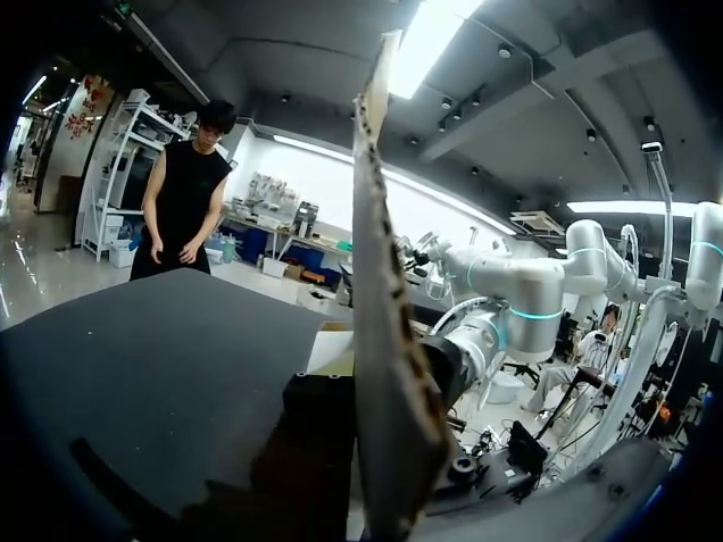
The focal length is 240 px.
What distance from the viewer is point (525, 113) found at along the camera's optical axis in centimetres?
202.6

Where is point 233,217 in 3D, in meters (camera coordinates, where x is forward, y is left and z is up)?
(3.908, 2.363, 0.972)

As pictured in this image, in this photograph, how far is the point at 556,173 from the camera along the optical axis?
2897 mm

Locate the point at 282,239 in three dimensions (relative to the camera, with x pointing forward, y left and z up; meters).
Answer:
(4.234, 1.457, 0.582)

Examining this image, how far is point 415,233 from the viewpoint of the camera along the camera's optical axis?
5.057 meters

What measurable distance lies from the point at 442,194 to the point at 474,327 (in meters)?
5.052

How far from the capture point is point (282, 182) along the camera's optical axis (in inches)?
176.48

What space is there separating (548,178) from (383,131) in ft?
11.116

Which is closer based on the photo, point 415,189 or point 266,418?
point 266,418

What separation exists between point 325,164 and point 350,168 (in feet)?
1.744

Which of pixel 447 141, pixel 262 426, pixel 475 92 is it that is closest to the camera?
pixel 262 426

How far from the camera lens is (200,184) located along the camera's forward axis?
97.5cm

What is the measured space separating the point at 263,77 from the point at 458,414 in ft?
17.791

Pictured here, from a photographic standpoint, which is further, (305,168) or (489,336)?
(305,168)

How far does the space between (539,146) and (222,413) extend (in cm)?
421.2

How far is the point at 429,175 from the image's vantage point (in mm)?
4478

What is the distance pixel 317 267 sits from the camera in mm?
4429

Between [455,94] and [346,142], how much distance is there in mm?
2363

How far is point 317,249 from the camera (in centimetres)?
441.2

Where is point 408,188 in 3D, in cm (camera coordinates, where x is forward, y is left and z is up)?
(494.2, -102.7, 180.6)

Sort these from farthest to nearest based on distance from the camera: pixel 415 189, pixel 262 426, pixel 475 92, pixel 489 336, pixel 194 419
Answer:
pixel 415 189 > pixel 475 92 > pixel 489 336 > pixel 262 426 > pixel 194 419

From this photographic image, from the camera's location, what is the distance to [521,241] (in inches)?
207.60

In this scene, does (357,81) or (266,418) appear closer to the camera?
(266,418)
